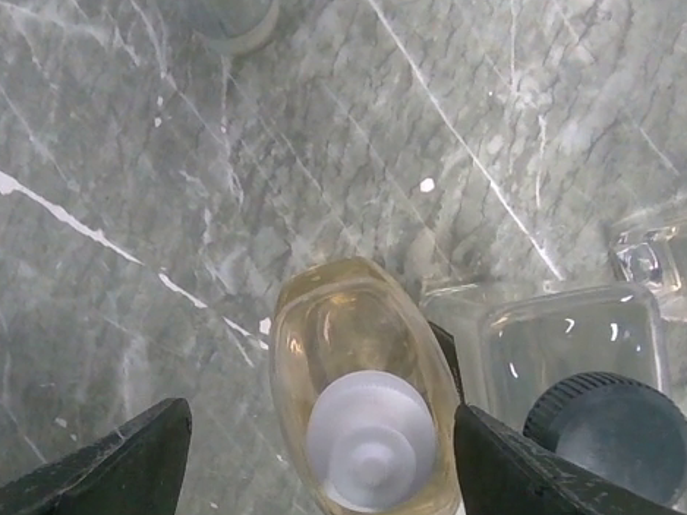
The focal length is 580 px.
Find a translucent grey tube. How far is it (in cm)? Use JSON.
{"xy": [236, 16], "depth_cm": 25.2}
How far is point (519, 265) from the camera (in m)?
0.298
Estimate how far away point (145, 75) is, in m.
0.299
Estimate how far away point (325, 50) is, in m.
0.293
